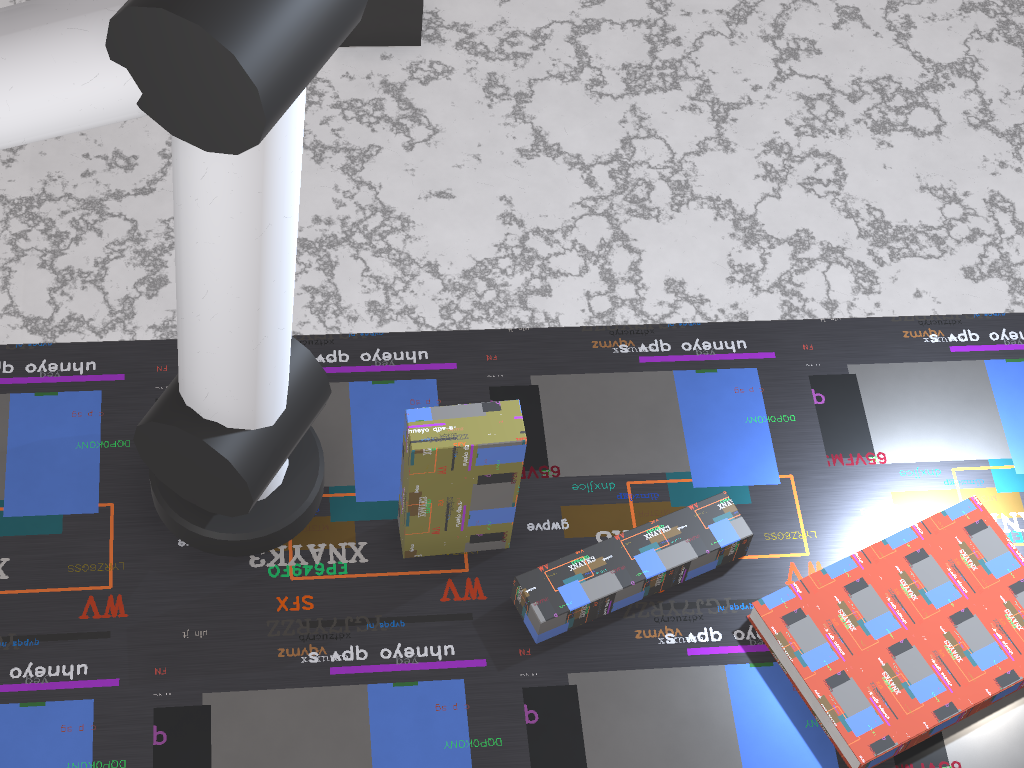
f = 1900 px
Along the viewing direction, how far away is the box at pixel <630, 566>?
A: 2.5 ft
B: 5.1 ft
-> B
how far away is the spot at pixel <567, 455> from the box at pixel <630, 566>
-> 0.5 ft
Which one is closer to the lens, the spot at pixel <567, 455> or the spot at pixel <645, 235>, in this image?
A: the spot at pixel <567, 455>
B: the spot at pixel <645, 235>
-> A
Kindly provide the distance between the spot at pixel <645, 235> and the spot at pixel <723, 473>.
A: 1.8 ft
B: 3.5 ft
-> B
